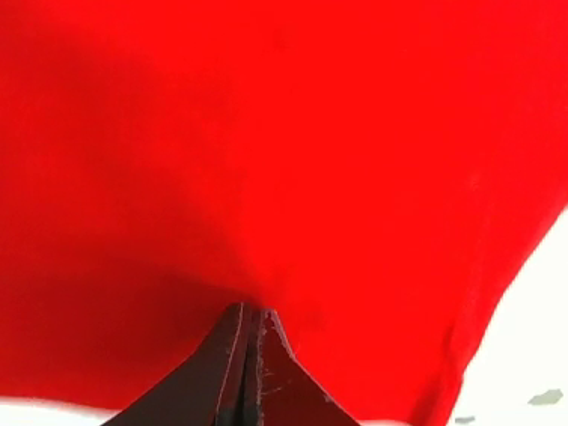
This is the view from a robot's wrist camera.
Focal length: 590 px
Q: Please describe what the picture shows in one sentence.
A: The picture shows a close, slightly blurred view of a bright red cloth spread over a pale surface with some greyish-green marks, with the dark tip of a gripper at the bottom edge.
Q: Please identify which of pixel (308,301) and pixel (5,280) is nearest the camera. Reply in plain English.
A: Pixel (5,280) is in front.
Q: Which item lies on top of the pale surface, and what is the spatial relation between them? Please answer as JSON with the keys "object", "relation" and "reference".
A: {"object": "red cloth", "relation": "on", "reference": "pale surface"}
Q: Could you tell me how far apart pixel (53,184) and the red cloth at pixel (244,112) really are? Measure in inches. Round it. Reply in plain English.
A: Best guess: 2 inches.
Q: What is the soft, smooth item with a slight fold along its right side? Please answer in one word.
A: Cloth
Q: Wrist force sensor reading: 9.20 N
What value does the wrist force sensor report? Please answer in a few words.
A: 9.20 N
